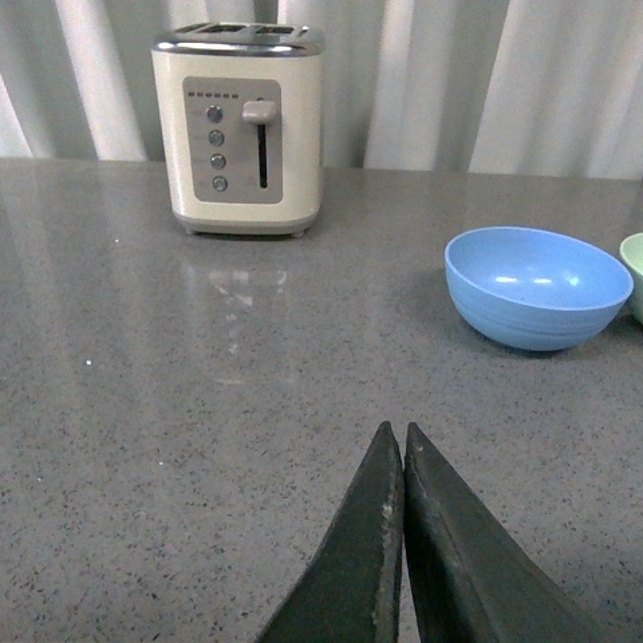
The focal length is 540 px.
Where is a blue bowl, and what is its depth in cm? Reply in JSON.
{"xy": [533, 288], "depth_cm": 44.4}
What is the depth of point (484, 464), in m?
0.298
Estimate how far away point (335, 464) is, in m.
0.294
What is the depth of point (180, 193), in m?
0.511
